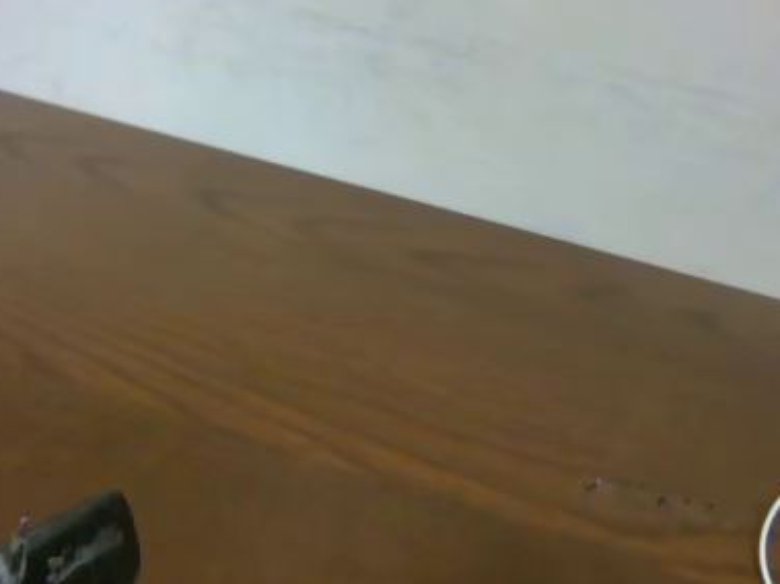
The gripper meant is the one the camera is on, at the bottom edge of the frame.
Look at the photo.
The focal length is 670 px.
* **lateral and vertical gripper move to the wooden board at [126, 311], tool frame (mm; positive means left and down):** (203, 93)
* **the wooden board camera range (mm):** 404
